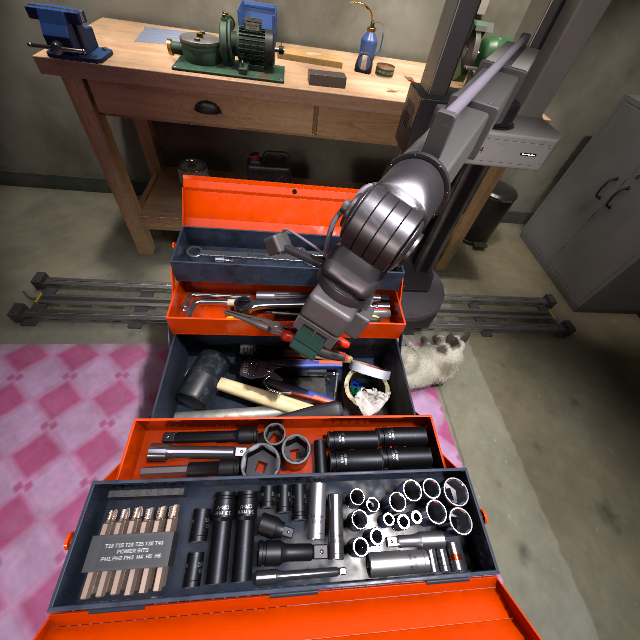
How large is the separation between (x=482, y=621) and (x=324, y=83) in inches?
57.44

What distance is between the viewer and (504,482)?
3.991 feet

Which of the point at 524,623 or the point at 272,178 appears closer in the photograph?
the point at 524,623

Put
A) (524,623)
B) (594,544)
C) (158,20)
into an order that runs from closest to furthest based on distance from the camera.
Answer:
(524,623), (594,544), (158,20)

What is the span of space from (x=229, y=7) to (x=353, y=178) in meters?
1.031

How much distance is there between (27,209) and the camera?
184.5cm

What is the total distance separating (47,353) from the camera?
1.313 metres

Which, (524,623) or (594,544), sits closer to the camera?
(524,623)

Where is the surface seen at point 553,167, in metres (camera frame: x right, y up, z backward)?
(1.574, 1.028, -2.073)

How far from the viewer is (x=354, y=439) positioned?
42.7 centimetres

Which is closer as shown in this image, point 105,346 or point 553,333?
point 105,346

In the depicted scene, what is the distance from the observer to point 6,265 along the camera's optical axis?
1.573m

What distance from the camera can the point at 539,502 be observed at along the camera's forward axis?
3.894 ft

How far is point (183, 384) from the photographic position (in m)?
0.519

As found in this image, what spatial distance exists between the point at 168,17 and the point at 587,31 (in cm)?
163.7

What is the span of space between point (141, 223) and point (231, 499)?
1.658m

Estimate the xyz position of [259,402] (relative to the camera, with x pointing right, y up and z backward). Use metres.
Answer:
(-0.105, -0.144, -0.536)

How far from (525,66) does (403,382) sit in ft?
2.357

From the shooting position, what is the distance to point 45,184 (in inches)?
77.29

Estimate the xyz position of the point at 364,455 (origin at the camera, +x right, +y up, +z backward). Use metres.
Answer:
(0.060, -0.182, -0.414)

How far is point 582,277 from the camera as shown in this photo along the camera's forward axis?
1810 mm

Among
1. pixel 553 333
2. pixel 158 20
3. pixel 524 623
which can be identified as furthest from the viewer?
pixel 553 333

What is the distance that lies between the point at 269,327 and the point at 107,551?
0.286 meters
